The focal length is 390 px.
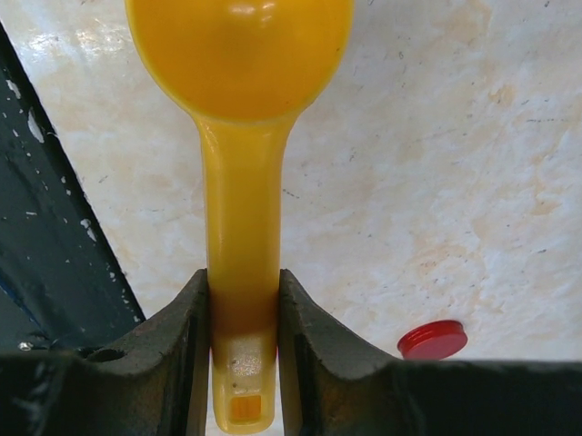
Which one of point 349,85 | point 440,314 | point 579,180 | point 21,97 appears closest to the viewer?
point 21,97

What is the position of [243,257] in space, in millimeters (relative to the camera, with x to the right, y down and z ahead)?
(-14, 12, 115)

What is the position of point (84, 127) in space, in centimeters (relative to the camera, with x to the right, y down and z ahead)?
(-8.9, -3.9, 16.2)

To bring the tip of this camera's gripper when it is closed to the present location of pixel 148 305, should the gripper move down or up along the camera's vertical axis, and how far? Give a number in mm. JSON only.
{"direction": "down", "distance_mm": 39}

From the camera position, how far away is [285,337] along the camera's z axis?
107 mm

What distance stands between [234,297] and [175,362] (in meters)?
0.050

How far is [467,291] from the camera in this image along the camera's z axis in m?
0.339

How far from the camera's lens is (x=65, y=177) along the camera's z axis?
176 mm

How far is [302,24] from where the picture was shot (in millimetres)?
98

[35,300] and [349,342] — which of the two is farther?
[35,300]

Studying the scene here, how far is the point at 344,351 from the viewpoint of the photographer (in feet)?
0.248

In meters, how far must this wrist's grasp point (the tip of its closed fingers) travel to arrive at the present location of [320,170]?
0.083

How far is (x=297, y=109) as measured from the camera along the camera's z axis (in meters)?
0.102

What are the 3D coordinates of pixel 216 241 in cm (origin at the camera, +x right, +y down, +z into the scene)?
(-2.2, 0.7, 11.3)

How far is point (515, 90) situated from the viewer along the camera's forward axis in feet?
0.652

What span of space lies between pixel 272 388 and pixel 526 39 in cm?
18.0

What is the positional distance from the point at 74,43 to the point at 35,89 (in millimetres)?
26

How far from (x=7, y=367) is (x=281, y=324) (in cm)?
8.6

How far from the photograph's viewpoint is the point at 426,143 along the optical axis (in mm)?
211

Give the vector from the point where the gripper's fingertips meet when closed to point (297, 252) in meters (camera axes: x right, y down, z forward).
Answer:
(0.021, 0.000, 0.107)

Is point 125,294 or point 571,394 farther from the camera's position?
point 125,294

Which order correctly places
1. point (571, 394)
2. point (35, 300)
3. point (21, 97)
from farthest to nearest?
point (35, 300) > point (21, 97) > point (571, 394)

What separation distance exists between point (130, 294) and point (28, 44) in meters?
0.164

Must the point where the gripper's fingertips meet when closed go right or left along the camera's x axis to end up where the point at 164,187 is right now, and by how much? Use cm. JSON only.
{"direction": "left", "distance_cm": 4.7}

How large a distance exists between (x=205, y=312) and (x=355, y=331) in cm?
26.9

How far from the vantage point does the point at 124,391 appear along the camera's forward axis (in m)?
0.044

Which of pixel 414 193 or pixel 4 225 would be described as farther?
pixel 414 193
